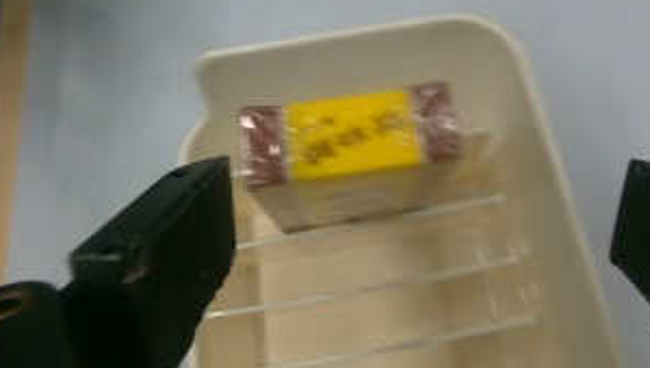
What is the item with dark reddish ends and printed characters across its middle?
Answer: It is a small packaged box with a shiny wrapper.
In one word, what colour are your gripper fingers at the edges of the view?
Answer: Black
Could you work out the distance between the spot at pixel [157, 258] and the tray at [568, 271] in centimeters?
Answer: 13.5 cm
what's the real distance the spot at pixel [395, 239] to the box at [352, 146]
(Unit: centimeters)
Answer: 12.8 cm
I'd like the distance from the camera to the spot at pixel [549, 349]. (Unit: centimeters)
Answer: 16.8 cm
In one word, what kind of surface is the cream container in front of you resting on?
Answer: Table
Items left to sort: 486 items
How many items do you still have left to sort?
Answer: 486 items
